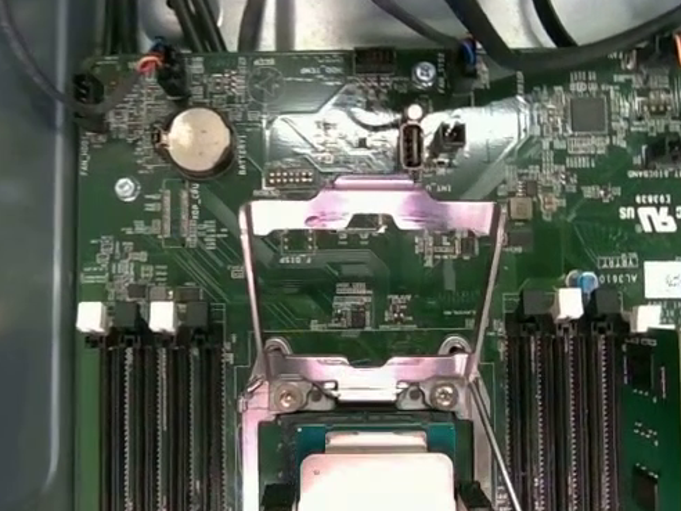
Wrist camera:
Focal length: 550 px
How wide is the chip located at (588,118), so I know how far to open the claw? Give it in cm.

1.2 cm.

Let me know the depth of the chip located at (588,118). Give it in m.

0.174 m.

